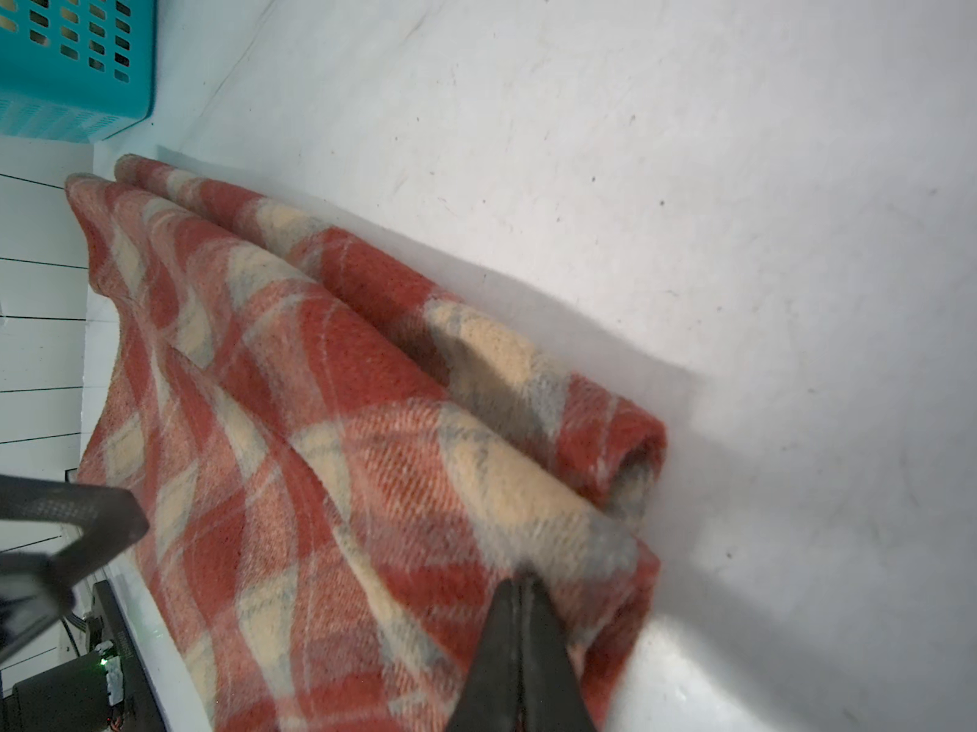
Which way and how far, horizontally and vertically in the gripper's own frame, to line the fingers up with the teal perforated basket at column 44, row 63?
left: 32 centimeters / up: 13 centimeters
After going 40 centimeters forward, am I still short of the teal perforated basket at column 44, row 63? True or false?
false
